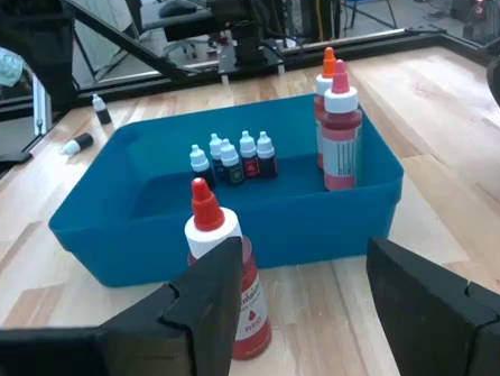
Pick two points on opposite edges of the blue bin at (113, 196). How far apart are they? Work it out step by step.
Actual span ≈ 24.9 cm
Edges: (51, 219), (399, 164)
Apparent span = √((399 - 51)² + (219 - 164)²) = 352 px
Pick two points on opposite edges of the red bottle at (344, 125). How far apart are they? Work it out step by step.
Actual span ≈ 3.3 cm
Edges: (322, 125), (361, 125)
Apparent span = 361 - 322 = 39 px
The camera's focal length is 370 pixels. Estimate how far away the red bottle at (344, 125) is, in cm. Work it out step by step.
Depth = focal length × actual span / apparent span = 370 × 3.3 / 39 = 31.3 cm
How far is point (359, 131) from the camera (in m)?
0.31
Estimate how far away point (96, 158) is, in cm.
33.2
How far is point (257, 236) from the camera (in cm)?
25.6
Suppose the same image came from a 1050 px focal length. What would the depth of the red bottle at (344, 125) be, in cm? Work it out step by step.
Depth = focal length × actual span / apparent span = 1050 × 3.3 / 39 = 88.8 cm
